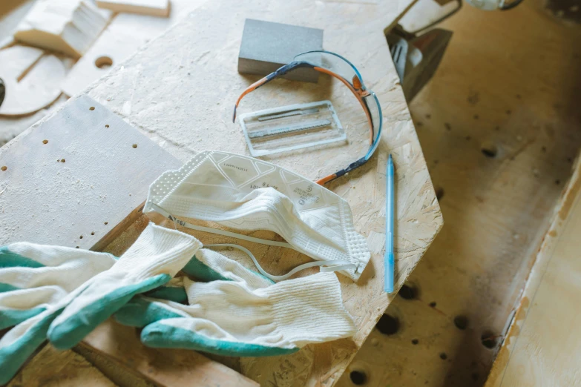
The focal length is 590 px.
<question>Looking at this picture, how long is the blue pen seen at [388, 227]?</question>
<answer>About 13.7 centimeters.</answer>
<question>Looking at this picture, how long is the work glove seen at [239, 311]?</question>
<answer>About 19.9 centimeters.</answer>
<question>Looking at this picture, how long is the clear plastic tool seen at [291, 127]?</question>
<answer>About 10.5 centimeters.</answer>
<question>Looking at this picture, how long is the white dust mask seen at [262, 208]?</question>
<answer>About 21.2 centimeters.</answer>
